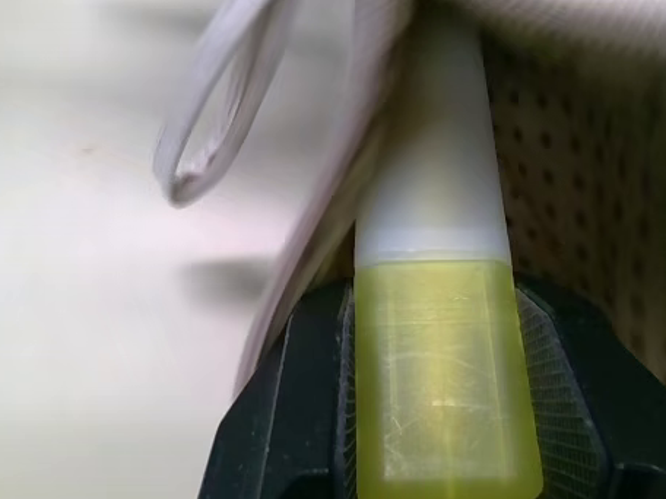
Question: Depth-wise, the spot at column 142, row 312 or the highlighter @ column 444, row 404: which comes first? Use a full sentence.
Answer: Between the spot at column 142, row 312 and the highlighter @ column 444, row 404, the one more in the foreground is the highlighter @ column 444, row 404.

Question: Distance between the spot at column 37, row 280 and the highlighter @ column 444, row 404 please
(in centimetres) Roughly is fine. Use a full sentence.
Answer: The straight-line distance between the spot at column 37, row 280 and the highlighter @ column 444, row 404 is 9 centimetres.

Question: The spot at column 478, row 263 is how far from the spot at column 142, row 312? (in centimetres) Roughly is fine. Use a full sentence.
Answer: The Euclidean distance from the spot at column 142, row 312 to the spot at column 478, row 263 measures 8 centimetres.

Question: From where this photo was taken, how far away is the spot at column 135, row 301? (in centimetres) Roughly is fine. Use a full sentence.
Answer: Looking through the camera, the spot at column 135, row 301 is about 13 centimetres away.

Question: At what distance from the camera does the spot at column 478, row 263 appear? (in centimetres) Roughly is fine. Use a full sentence.
Answer: Looking through the camera, the spot at column 478, row 263 is about 8 centimetres away.

Question: Work out how far the spot at column 555, row 321 is from the camera's viewpoint. (in centimetres) Roughly is fine. Use a full sentence.
Answer: The distance between the lens and the spot at column 555, row 321 is 7 centimetres.

Question: what is distance between the spot at column 389, row 320 and the spot at column 555, row 321
(in centimetres) Roughly is fine. Use a full sentence.
Answer: The direct distance between the spot at column 389, row 320 and the spot at column 555, row 321 works out to 2 centimetres.

